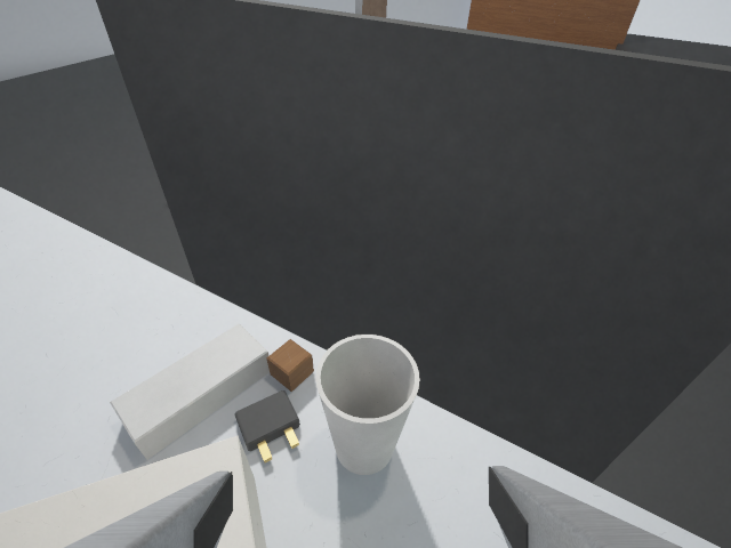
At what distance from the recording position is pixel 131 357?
380mm

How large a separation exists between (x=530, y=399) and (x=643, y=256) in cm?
32.8

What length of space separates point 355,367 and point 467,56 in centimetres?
34.8

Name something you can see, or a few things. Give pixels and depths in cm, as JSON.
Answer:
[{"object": "plug", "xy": [268, 422], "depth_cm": 32.2}, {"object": "cup", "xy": [368, 393], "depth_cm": 31.6}, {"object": "cube", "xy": [290, 364], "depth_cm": 34.5}]

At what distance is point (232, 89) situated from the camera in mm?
625

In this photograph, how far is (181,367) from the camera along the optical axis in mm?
339

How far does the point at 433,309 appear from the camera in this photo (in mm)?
682

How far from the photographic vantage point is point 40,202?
214.3 centimetres

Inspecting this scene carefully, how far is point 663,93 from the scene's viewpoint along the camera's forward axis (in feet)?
1.21

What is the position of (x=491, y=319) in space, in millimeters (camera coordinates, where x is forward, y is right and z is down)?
(628, 195, 70)

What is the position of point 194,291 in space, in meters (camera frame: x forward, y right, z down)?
(0.447, -0.188, 0.019)

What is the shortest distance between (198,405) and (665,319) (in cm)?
52.3

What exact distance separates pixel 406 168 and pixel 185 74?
0.40m

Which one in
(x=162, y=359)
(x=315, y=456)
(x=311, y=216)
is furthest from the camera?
(x=311, y=216)

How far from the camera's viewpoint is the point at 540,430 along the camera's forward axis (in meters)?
0.72

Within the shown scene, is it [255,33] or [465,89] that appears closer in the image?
[465,89]

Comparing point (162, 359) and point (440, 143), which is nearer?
point (162, 359)

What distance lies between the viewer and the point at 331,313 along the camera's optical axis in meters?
0.84
